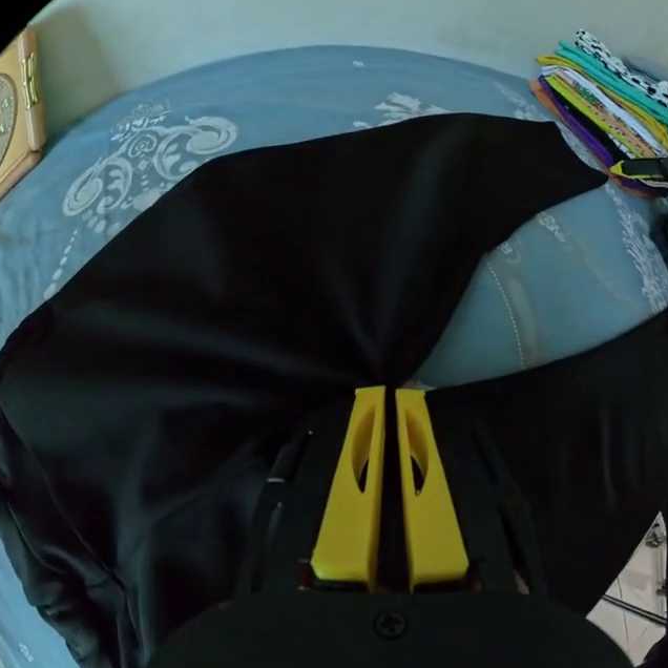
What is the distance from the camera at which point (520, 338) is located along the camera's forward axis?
244 mm

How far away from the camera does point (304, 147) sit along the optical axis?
0.32m

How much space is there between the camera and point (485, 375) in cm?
22.8

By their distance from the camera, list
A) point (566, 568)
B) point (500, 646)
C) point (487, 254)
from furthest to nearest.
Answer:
point (487, 254)
point (566, 568)
point (500, 646)

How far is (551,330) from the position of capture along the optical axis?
0.823 feet

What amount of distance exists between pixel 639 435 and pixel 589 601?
200 mm

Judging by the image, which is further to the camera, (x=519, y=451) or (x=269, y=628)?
(x=519, y=451)

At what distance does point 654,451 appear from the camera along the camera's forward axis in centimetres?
19.1

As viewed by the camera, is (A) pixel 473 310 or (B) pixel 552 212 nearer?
(A) pixel 473 310

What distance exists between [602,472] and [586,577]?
0.362 ft

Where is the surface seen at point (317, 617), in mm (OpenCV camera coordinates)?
(-6, 52, 39)

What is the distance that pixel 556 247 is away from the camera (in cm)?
30.1

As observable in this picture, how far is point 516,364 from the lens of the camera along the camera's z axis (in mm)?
233

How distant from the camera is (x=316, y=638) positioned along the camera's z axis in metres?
0.04

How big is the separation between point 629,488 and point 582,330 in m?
0.19

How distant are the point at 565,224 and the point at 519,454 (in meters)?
0.34

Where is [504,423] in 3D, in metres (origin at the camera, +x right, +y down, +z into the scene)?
(0.141, 0.070, 0.207)

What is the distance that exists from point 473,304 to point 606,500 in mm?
246

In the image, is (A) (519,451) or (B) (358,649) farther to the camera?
(A) (519,451)

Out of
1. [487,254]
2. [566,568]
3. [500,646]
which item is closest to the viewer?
[500,646]

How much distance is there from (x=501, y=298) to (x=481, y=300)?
2.5 cm

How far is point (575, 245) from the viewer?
1.017 ft

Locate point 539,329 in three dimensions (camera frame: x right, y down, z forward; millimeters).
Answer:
(202, -14, 250)
